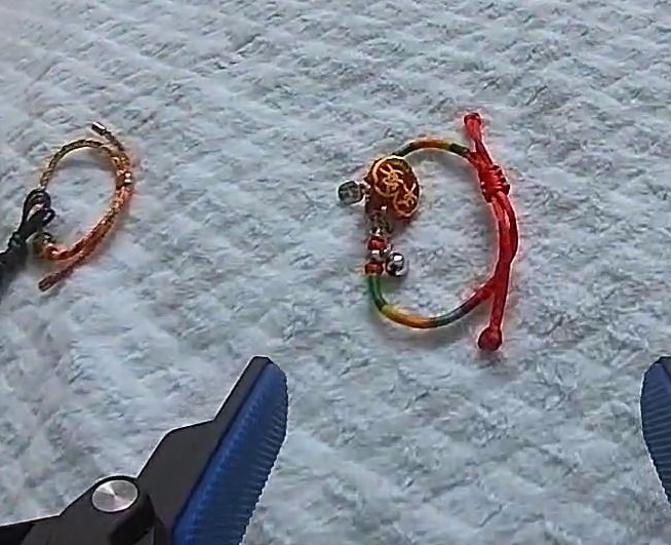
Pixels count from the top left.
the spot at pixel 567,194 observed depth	186 millimetres.
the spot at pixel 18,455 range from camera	196 millimetres.
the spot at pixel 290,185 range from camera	218 millimetres.
